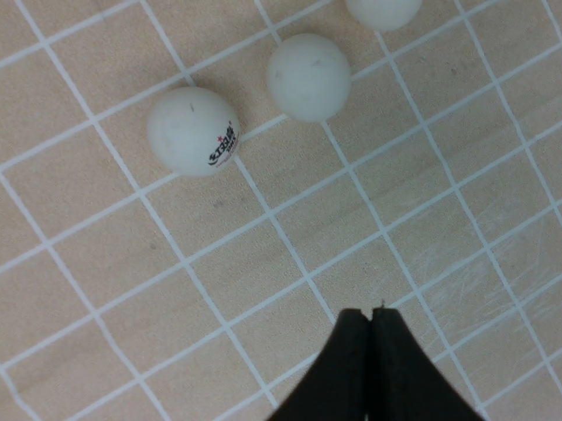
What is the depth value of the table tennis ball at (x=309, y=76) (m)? about 0.232 meters
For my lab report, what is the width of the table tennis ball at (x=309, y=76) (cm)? about 3.8 centimeters
